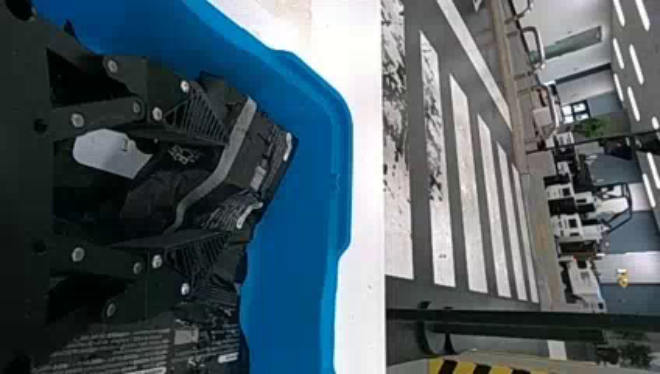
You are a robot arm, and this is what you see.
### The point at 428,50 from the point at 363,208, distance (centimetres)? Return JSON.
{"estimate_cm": 324.1}

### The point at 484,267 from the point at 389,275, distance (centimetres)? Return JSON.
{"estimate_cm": 186.9}

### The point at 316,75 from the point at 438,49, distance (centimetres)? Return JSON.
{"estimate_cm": 367.0}

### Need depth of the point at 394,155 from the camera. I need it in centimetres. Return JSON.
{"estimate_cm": 221.6}

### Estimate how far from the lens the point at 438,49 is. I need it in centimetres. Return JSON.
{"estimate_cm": 349.0}

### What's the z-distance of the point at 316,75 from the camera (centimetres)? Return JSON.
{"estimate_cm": 24.9}

